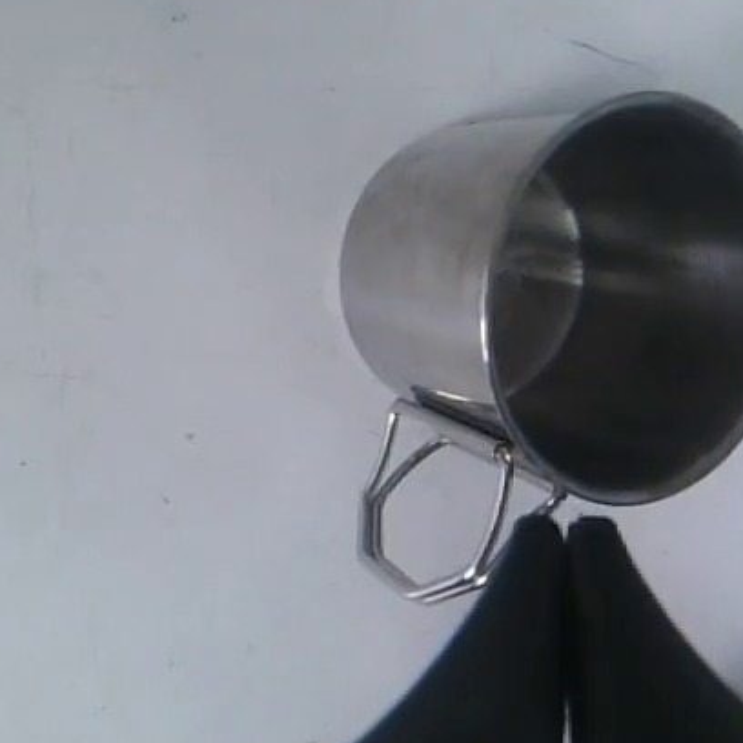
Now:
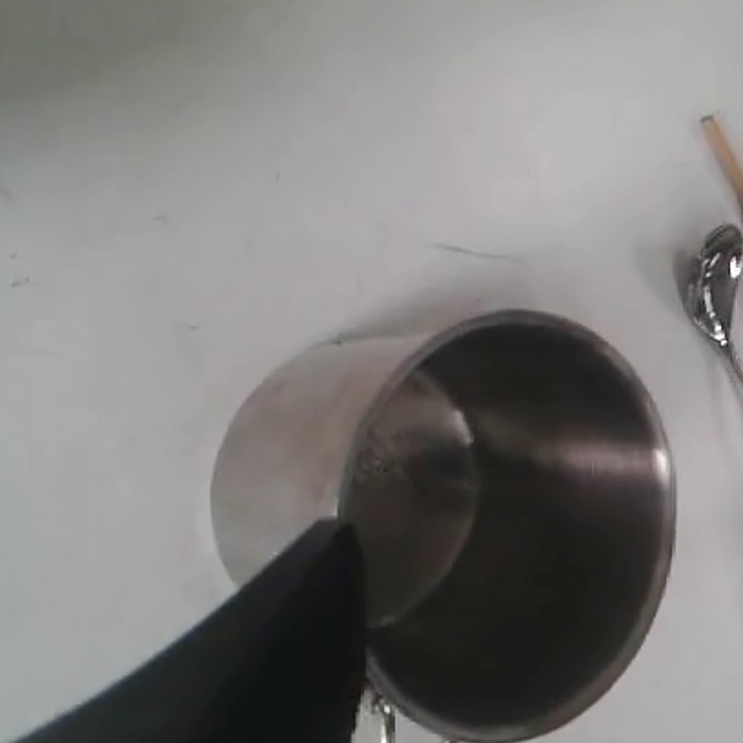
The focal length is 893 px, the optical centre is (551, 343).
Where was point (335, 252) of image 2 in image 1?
[471, 30]
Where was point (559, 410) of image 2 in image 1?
[685, 214]
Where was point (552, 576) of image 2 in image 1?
[656, 374]
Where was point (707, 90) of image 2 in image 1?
out of view
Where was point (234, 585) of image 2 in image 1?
[355, 344]
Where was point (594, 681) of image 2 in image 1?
[693, 467]
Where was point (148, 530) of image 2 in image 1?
[278, 279]
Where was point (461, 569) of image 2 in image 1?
[560, 362]
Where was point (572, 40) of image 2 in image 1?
out of view
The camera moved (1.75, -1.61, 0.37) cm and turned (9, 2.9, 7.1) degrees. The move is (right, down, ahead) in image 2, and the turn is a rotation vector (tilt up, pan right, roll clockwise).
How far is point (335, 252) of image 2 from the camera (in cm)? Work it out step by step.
Match in image 1: (471, 30)
Lens distortion: small
Corrected for the turn = (471, 30) rotated by (-9, -2.9, -7.1) degrees = (401, 193)
Parallax in x = 401 - 335 = 66 px
Pixels from centre = 401 - 551 = -150 px
Depth = (focal length × move right - pixels from centre × move ahead) / parallax = (893 × 1.75 - (-150) × 0.37) / 66 = (1562.75 - (-55.5)) / 66 = 1618.25 / 66 = 24.5 cm
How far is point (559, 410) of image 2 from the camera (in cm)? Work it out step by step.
Match in image 1: (685, 214)
Lens distortion: small
Corrected for the turn = (685, 214) rotated by (-9, -2.9, -7.1) degrees = (630, 343)
Parallax in x = 630 - 559 = 71 px
Pixels from centre = 630 - 551 = 79 px
Depth = (focal length × move right - pixels from centre × move ahead) / parallax = (893 × 1.75 - 79 × 0.37) / 71 = (1562.75 - 29.23) / 71 = 1533.52 / 71 = 21.6 cm
